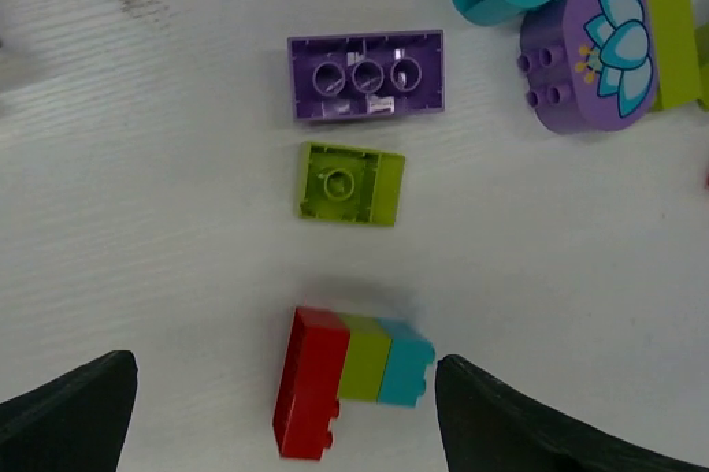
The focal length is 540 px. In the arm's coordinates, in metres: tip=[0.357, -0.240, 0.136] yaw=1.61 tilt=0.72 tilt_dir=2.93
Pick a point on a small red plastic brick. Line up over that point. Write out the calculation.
Small red plastic brick: at (308, 405)
Spot straight below the gripper: (242, 298)
Error right in the picture ≈ 0.025 m
Error up in the picture ≈ -0.043 m
Picture right, in the arm's axes = (cos(yaw), sin(yaw)) = (cos(1.61), sin(1.61)) = (-0.039, 0.999)
Picture up, in the arm's axes = (-sin(yaw), cos(yaw)) = (-0.999, -0.039)
Move = error right × picture right + error up × picture up = 0.025 × (-0.039, 0.999) + (-0.043) × (-0.999, -0.039) = (0.042, 0.027) m
New position = tip + move = (0.357, -0.240) + (0.042, 0.027) = (0.399, -0.213) m
Length of the move = √(0.042² + 0.027²) = 0.050 m
Lined up to begin with (within 0.02 m)? 0.050 ≥ 0.02, so no
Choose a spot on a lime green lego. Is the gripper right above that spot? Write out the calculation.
Lime green lego: at (351, 185)
Spot straight below the gripper: (242, 298)
Error right in the picture ≈ 0.043 m
Error up in the picture ≈ 0.051 m
Picture right, in the arm's axes = (cos(yaw), sin(yaw)) = (cos(1.61), sin(1.61)) = (-0.039, 0.999)
Picture up, in the arm's axes = (-sin(yaw), cos(yaw)) = (-0.999, -0.039)
Move = error right × picture right + error up × picture up = 0.043 × (-0.039, 0.999) + 0.051 × (-0.999, -0.039) = (-0.053, 0.041) m
New position = tip + move = (0.357, -0.240) + (-0.053, 0.041) = (0.304, -0.199) m
Length of the move = √((-0.053)² + 0.041²) = 0.067 m
Lined up (within 0.02 m)? 0.067 ≥ 0.02, so no
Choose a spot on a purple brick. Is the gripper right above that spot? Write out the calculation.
Purple brick: at (371, 75)
Spot straight below the gripper: (242, 298)
Error right in the picture ≈ 0.051 m
Error up in the picture ≈ 0.094 m
Picture right, in the arm's axes = (cos(yaw), sin(yaw)) = (cos(1.61), sin(1.61)) = (-0.039, 0.999)
Picture up, in the arm's axes = (-sin(yaw), cos(yaw)) = (-0.999, -0.039)
Move = error right × picture right + error up × picture up = 0.051 × (-0.039, 0.999) + 0.094 × (-0.999, -0.039) = (-0.096, 0.047) m
New position = tip + move = (0.357, -0.240) + (-0.096, 0.047) = (0.261, -0.193) m
Length of the move = √((-0.096)² + 0.047²) = 0.107 m
Lined up (within 0.02 m)? 0.107 ≥ 0.02, so no
